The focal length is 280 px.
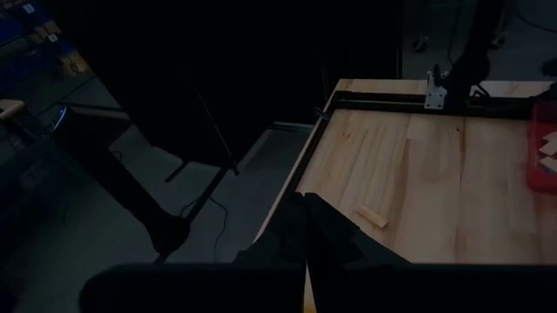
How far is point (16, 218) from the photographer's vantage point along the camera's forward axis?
2.451 m

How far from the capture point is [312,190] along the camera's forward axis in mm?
765

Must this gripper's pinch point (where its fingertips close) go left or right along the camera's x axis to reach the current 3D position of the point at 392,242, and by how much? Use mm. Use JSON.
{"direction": "right", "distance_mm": 235}

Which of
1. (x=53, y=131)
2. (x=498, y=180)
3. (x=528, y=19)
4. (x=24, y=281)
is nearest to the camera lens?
(x=498, y=180)

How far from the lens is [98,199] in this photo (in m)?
2.364

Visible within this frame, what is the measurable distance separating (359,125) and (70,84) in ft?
16.212

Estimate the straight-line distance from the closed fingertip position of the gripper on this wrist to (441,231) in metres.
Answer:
0.611

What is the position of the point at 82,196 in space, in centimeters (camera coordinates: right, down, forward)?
(-174.8, 32.4, 246.0)

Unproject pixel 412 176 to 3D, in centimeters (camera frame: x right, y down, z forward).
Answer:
(33.7, 4.5, 71.9)

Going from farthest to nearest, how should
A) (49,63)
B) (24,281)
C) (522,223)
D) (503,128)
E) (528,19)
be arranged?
1. (49,63)
2. (528,19)
3. (24,281)
4. (503,128)
5. (522,223)

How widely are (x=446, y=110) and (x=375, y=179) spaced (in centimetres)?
33.3

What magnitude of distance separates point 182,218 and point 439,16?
3.396 m

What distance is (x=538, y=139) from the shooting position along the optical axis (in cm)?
66.8

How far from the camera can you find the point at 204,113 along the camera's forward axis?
176.3 centimetres

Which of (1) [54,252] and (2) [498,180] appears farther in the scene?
(1) [54,252]

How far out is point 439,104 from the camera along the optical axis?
2.787 ft

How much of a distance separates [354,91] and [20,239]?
2.802m

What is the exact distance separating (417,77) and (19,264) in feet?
11.394

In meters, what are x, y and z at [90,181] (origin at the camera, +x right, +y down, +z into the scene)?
(-1.769, 0.204, 2.594)

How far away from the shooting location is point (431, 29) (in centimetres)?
297.2

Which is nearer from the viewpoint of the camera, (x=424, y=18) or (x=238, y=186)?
(x=238, y=186)

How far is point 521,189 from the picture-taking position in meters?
0.623

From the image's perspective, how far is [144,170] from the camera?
2478mm

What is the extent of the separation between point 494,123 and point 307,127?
1598 mm

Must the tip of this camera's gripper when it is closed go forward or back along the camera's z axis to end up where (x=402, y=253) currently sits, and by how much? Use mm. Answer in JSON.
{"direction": "forward", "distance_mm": 481}

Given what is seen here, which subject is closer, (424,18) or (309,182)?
(309,182)

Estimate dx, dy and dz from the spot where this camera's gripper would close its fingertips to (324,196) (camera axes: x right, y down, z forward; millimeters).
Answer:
(105, 78, 634)
